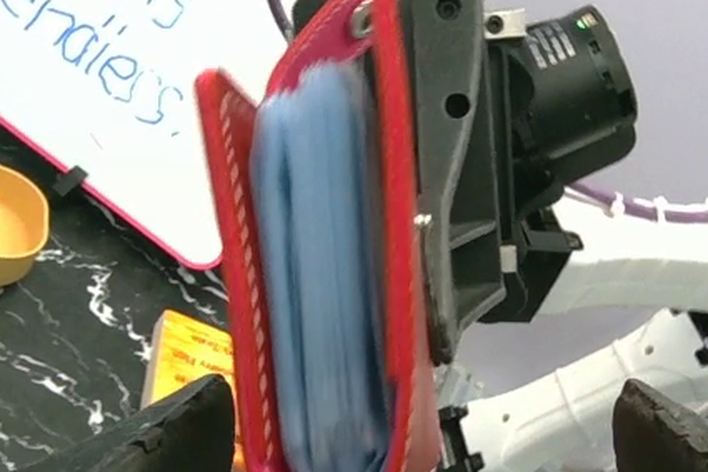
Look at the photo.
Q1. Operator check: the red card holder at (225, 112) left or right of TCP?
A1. Left

